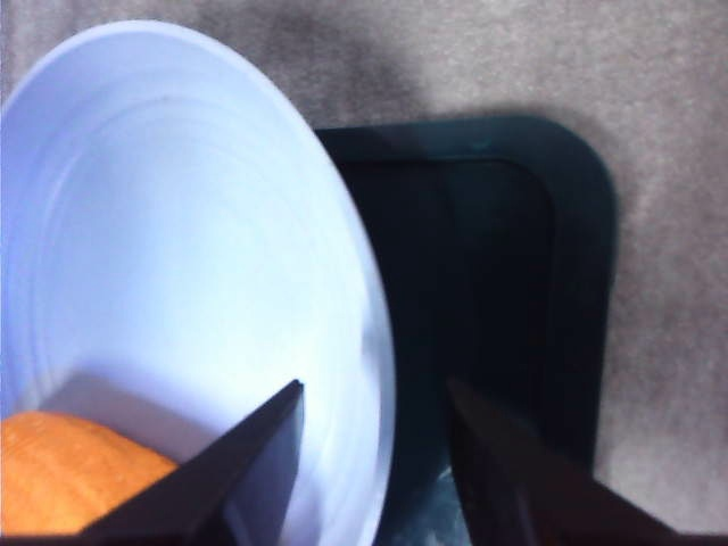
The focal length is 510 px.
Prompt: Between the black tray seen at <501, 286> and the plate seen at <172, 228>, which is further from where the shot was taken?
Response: plate

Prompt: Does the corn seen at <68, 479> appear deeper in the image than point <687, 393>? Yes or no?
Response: Yes.

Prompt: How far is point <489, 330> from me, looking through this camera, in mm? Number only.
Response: 130

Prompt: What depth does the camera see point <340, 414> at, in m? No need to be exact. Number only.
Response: 0.15

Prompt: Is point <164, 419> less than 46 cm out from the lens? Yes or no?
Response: Yes.

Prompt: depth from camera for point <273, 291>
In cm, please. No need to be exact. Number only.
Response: 16

